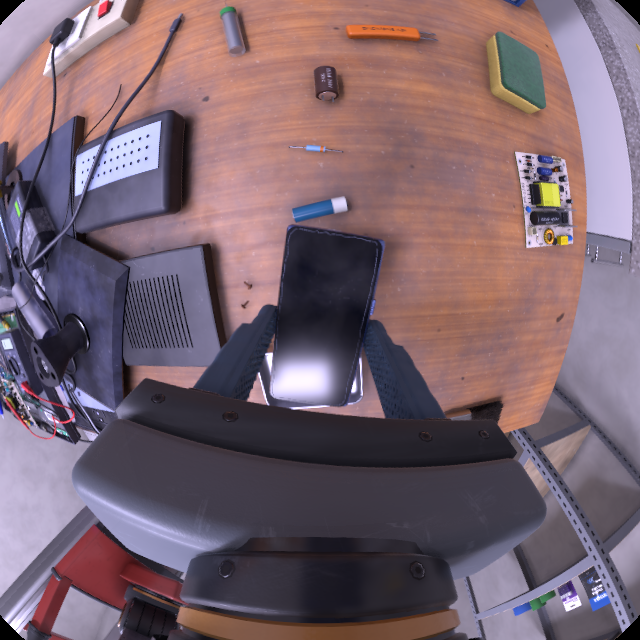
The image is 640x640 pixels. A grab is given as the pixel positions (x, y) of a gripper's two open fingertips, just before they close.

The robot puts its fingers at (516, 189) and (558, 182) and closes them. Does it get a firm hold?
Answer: Yes

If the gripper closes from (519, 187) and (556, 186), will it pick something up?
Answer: Yes

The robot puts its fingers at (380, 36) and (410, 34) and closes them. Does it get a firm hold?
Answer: No

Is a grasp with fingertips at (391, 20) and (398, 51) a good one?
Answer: Yes

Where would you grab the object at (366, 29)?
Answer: [[385, 23], [394, 46]]

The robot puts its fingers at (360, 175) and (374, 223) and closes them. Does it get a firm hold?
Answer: No

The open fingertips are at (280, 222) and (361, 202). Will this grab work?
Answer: Yes

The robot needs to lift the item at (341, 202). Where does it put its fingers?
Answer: [[315, 190], [325, 228]]

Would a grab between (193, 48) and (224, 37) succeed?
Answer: No

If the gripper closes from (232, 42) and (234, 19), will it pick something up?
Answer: No

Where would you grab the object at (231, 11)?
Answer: [[217, 37], [250, 26]]

